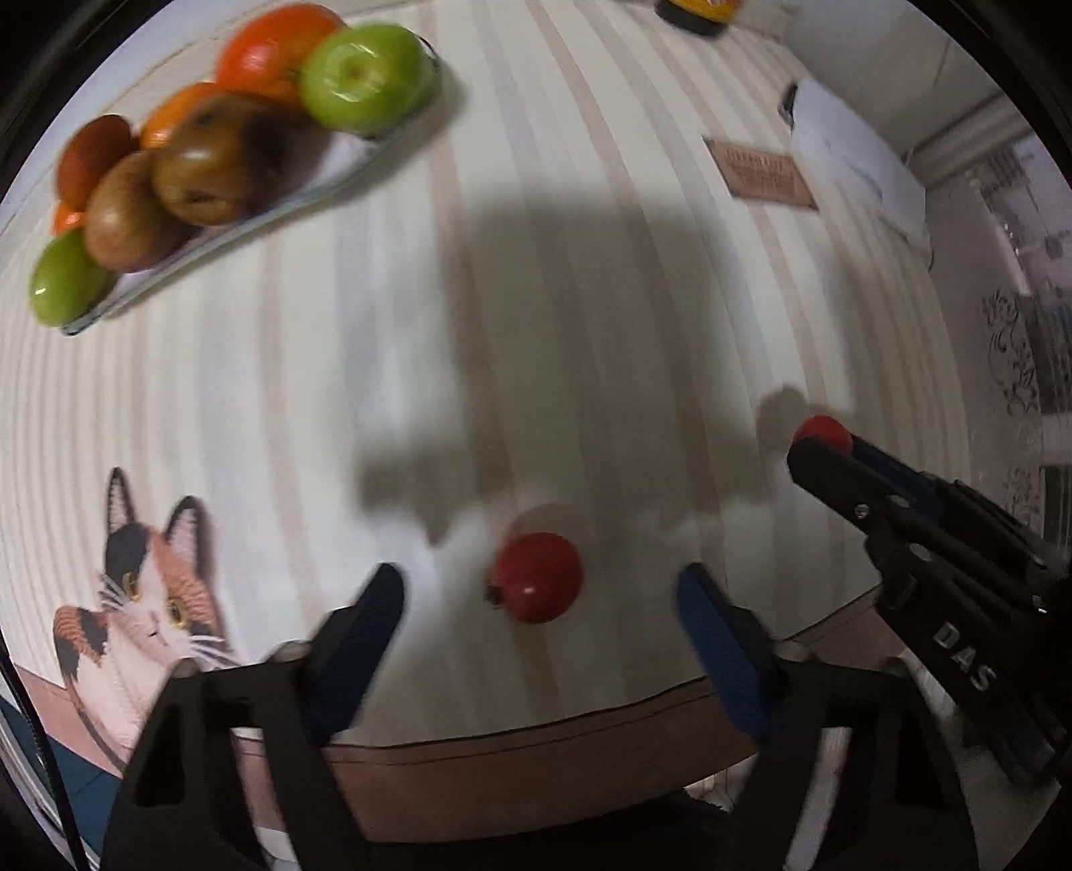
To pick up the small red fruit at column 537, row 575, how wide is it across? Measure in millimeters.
About 30 mm

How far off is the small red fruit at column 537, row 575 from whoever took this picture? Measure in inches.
About 5.2 in

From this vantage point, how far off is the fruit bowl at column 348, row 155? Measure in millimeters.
About 137 mm

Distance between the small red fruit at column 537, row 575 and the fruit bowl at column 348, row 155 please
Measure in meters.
About 0.197 m

